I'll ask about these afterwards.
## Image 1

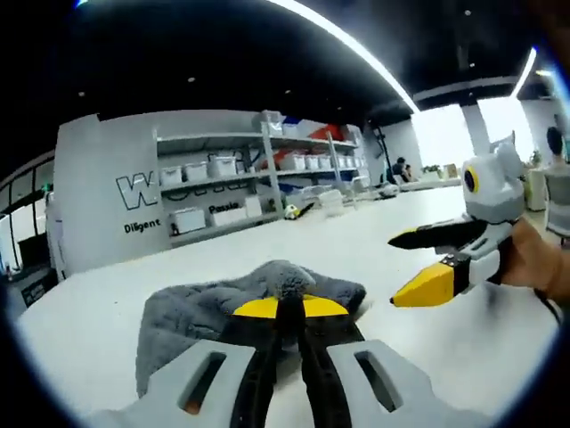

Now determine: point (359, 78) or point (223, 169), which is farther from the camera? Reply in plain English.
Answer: Point (359, 78), I'd say.
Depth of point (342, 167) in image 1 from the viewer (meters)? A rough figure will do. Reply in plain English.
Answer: Somewhere near 3.7 meters.
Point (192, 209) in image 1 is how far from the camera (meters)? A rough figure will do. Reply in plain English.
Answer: It's about 2.1 meters away.
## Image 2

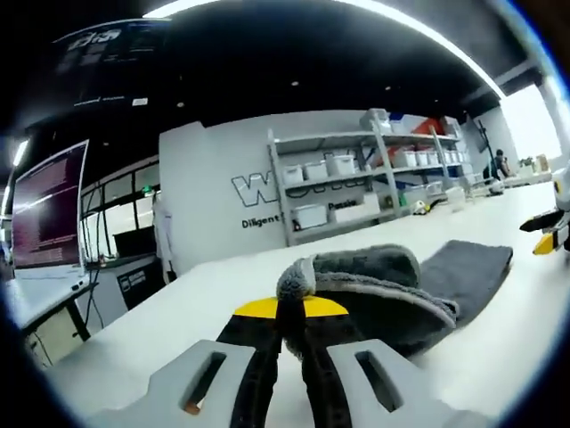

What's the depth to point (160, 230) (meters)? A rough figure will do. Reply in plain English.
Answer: Depth: 2.0 meters.
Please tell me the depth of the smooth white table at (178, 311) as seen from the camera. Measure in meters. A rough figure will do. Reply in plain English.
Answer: Around 0.3 meters.
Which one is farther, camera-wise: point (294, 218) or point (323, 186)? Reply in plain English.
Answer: It's point (323, 186).
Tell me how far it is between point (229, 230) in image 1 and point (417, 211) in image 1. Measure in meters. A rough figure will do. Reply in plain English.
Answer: About 2.2 meters.
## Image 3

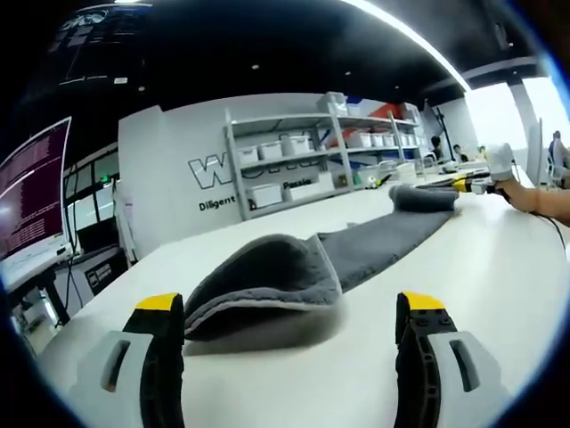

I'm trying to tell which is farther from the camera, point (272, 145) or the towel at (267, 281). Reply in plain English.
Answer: Looks like point (272, 145).
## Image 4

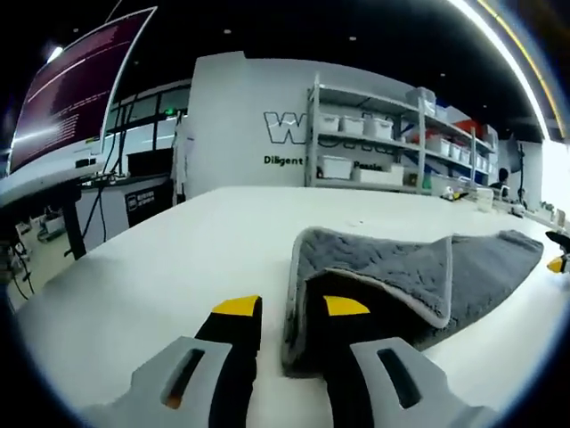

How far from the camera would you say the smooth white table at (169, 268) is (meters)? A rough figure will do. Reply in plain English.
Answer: About 0.2 meters from the camera.
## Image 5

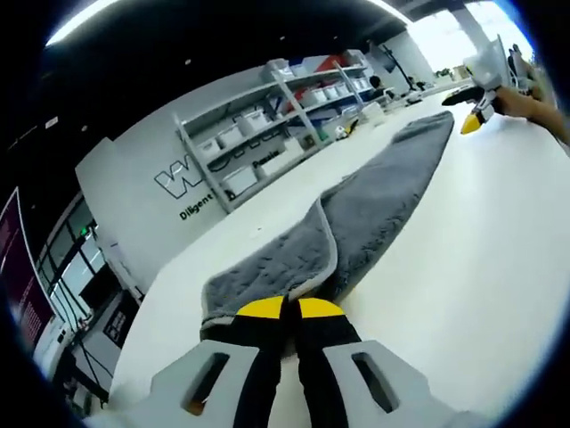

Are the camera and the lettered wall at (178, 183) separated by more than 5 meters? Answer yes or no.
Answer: no
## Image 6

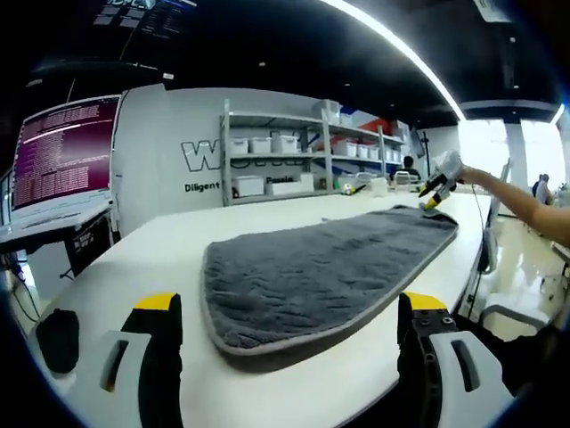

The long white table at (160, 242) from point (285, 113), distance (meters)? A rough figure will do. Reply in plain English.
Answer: Close to 3.2 meters.
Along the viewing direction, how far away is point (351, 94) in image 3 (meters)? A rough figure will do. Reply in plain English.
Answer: 3.3 meters or so.
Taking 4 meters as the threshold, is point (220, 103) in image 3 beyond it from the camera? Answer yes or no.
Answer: no
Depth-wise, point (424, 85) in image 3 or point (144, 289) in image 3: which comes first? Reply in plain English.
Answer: Point (144, 289) in image 3, by the look of it.
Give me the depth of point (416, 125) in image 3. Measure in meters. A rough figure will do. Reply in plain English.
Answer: 3.4 meters from the camera.
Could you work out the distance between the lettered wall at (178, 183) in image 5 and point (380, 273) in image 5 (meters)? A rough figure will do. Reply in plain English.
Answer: About 2.7 meters.
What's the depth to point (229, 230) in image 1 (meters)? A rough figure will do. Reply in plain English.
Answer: Estimated at 2.4 meters.
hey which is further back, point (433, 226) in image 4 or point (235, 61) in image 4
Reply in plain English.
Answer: Point (235, 61) in image 4 is deeper.
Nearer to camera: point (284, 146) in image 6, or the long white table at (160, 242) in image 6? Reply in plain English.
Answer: It looks like the long white table at (160, 242) in image 6 is nearer.
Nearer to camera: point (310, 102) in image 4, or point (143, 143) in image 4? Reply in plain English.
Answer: Closer: point (310, 102) in image 4
